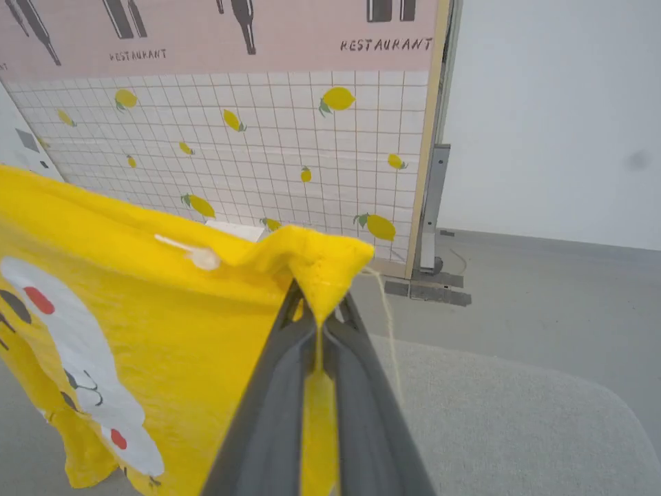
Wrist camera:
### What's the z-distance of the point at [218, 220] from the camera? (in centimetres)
Maybe 108.7 cm.

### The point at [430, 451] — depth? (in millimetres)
Maybe 413 mm.

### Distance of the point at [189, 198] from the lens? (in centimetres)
It's roughly 108.0 cm from the lens.

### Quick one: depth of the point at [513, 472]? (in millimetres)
About 396 mm.

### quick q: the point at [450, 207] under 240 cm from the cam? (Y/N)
Y

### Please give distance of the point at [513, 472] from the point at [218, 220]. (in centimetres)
I'd say 96.4 cm.

